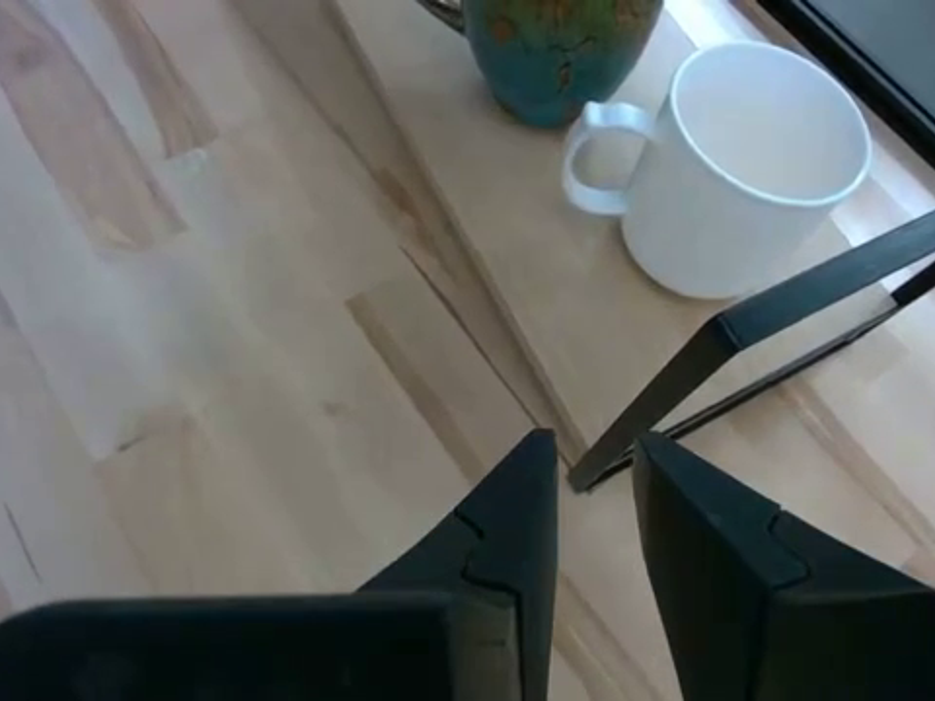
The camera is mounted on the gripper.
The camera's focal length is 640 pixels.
Moving the handle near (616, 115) the least distance sideways to touch a side border, which border, right or left, would it touch? Answer: Right.
Someone directly in front of the camera, looking back at it, wants to face the handle. Should they turn right or left? Answer: Left.
